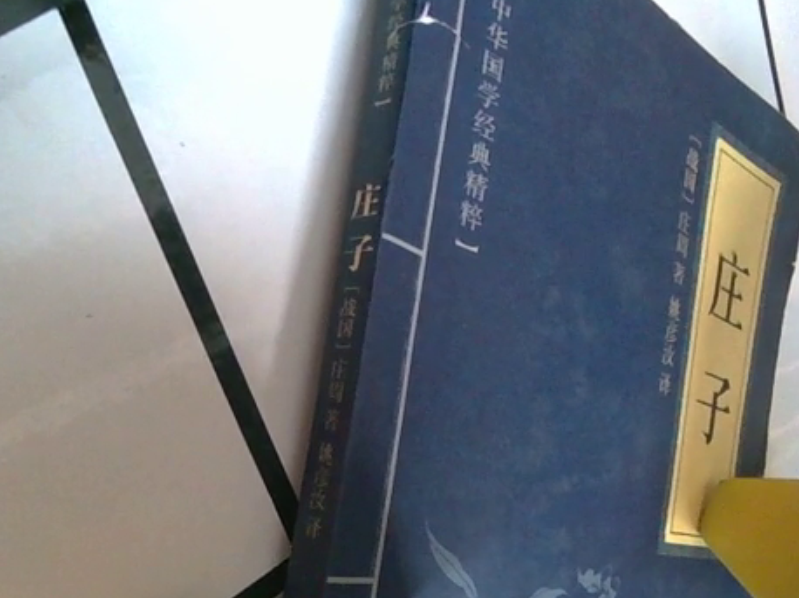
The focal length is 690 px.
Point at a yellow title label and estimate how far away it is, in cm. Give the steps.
Pixel: (742, 203)
Endpoints: (698, 546), (747, 157)
Size in pixels = √((747 - 698)² + (546 - 157)²) = 392 px
Physical size ≈ 9.1 cm
Distance = focal length · physical size / size in pixels = 690 · 9.1 / 392 = 16.0 cm
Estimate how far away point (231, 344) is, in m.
0.098
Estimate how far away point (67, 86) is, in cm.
8.4
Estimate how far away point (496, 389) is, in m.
0.113
